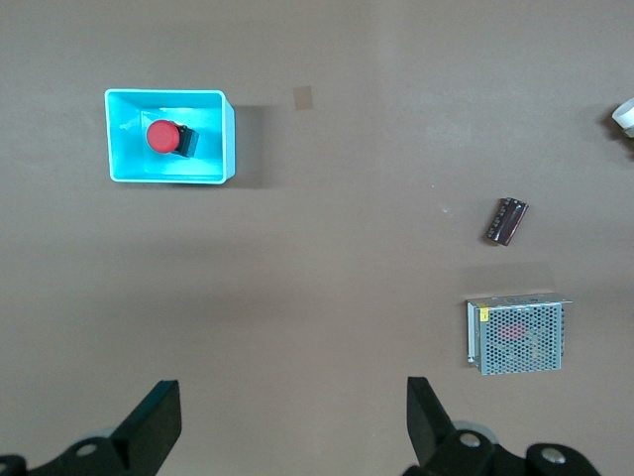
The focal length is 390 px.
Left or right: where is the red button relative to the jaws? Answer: left
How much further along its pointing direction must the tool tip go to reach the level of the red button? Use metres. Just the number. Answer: 0.30
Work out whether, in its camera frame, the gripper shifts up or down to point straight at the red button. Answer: up
